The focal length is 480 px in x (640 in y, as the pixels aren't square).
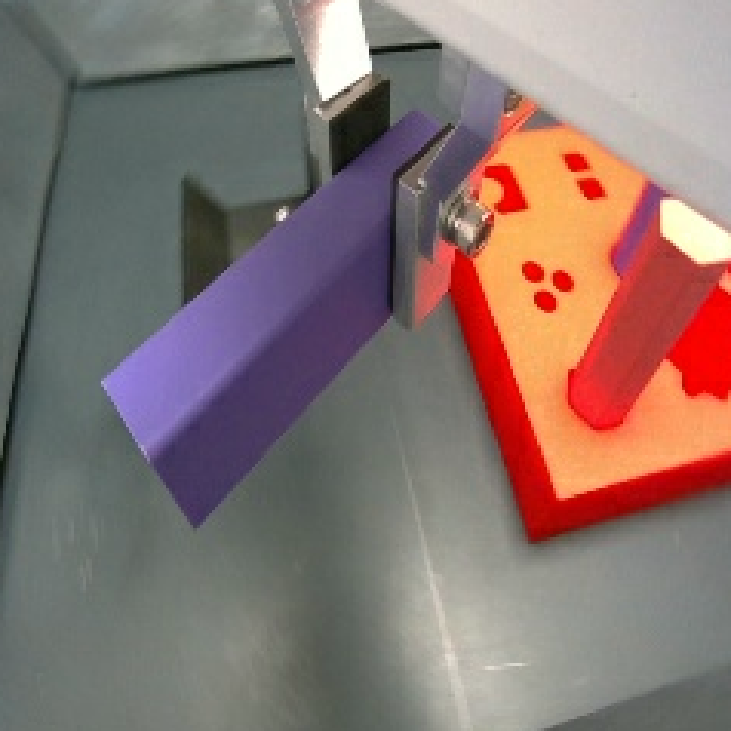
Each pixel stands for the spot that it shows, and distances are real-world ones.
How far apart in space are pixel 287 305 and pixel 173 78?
0.47 m

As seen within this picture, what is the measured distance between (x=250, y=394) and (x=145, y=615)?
20.2 centimetres

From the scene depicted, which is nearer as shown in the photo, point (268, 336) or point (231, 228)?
point (268, 336)

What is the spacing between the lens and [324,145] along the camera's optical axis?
14.3 centimetres

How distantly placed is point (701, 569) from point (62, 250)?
19.23 inches

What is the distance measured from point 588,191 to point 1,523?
44.2 cm

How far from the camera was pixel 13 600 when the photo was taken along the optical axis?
0.880ft

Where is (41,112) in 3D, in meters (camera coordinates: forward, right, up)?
(0.438, -0.302, 0.177)

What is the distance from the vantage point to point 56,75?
47.2 centimetres

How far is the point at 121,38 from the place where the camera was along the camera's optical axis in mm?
479

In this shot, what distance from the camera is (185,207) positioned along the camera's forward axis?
1.173 ft

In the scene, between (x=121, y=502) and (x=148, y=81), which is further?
(x=148, y=81)

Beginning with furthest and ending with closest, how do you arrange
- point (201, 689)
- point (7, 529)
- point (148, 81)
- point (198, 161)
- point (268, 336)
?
point (148, 81)
point (198, 161)
point (7, 529)
point (201, 689)
point (268, 336)

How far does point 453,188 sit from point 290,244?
45mm

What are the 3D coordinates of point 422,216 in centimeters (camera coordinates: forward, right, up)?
(12.9, 1.5, 3.0)

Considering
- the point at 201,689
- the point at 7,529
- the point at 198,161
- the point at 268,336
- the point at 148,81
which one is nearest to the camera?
the point at 268,336

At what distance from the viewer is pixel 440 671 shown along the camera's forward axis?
0.854ft

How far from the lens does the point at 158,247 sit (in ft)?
1.28

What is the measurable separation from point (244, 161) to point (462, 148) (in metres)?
0.36

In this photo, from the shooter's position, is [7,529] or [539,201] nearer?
[7,529]

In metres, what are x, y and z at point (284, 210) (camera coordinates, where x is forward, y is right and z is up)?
(0.395, -0.067, 0.096)

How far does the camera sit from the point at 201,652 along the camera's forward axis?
260 mm

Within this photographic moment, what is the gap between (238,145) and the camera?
0.45 metres
